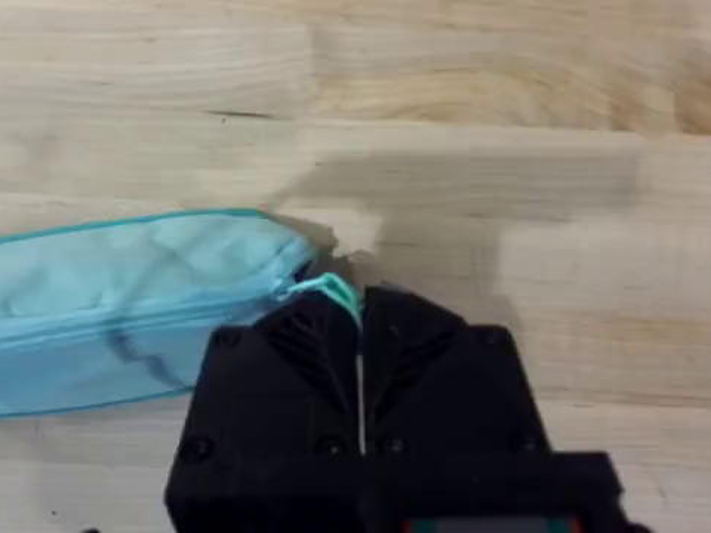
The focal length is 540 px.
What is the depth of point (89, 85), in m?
0.268
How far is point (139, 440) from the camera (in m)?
0.277
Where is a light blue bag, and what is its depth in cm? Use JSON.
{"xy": [52, 320], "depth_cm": 21.6}
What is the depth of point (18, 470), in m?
0.278
